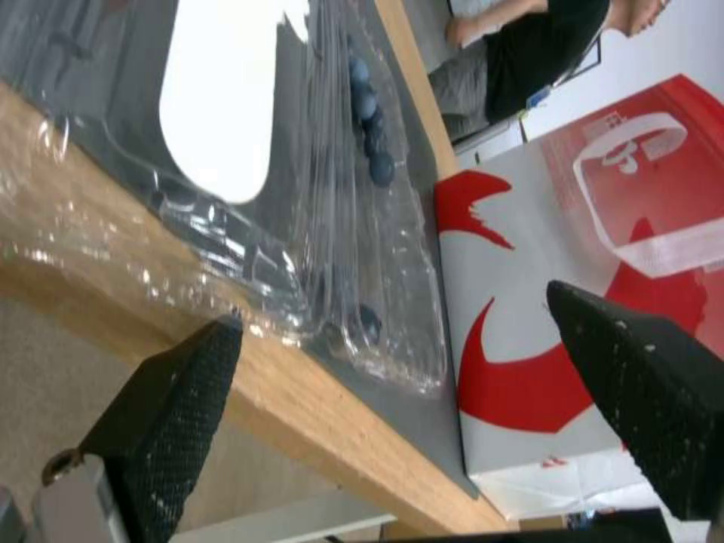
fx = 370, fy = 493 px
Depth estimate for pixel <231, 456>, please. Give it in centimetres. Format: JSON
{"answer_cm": 104.3}
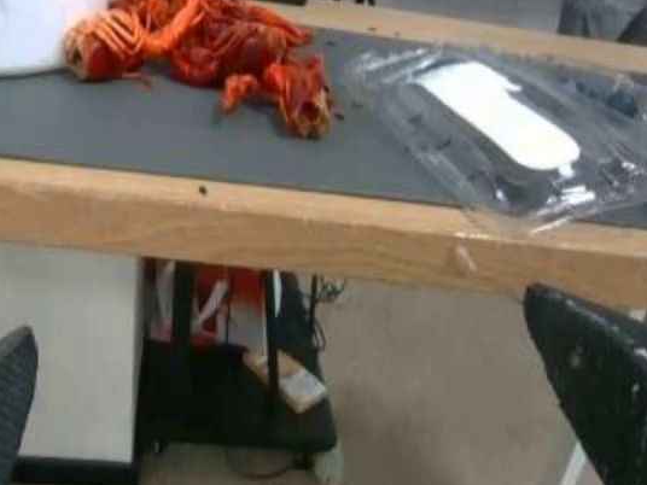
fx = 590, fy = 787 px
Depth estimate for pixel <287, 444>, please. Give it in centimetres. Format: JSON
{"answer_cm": 122.9}
